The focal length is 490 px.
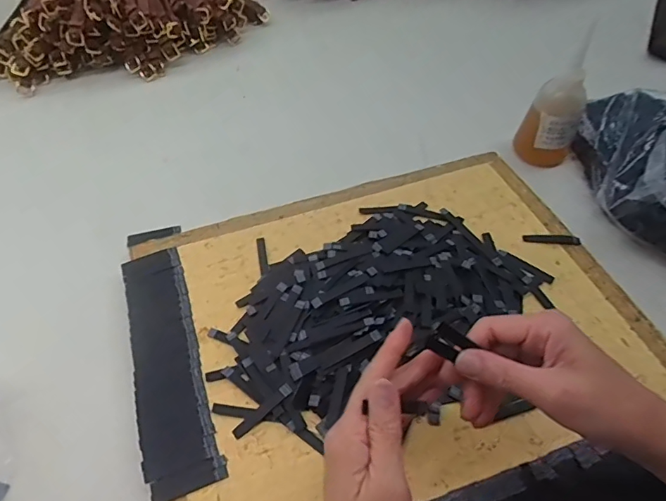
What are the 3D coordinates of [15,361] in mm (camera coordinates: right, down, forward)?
(-301, 106, 451)

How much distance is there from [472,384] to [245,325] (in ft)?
0.733

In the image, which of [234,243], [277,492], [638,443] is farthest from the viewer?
[234,243]

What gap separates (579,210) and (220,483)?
1.674 feet

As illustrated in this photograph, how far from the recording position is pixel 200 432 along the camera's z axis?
0.410 metres

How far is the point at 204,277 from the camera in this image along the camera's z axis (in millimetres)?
508

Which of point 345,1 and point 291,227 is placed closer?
point 291,227

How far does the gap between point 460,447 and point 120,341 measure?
12.68 inches

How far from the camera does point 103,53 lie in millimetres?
724

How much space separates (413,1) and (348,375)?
0.762 metres

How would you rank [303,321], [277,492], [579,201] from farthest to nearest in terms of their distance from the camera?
[579,201] > [303,321] > [277,492]

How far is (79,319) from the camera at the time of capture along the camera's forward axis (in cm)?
47.7

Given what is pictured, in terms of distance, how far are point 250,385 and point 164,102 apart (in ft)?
1.503

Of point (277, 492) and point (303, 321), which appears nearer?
point (277, 492)

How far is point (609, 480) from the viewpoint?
0.396m

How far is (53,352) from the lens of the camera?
1.500ft

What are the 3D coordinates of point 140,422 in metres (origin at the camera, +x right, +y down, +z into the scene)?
(-0.166, 0.148, 0.415)

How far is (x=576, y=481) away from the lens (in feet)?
1.296

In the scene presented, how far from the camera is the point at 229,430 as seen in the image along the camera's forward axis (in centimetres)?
41.4

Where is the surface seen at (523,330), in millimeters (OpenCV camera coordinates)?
(126, 53, 328)

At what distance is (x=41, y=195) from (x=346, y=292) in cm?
44.2

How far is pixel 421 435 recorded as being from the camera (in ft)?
1.355
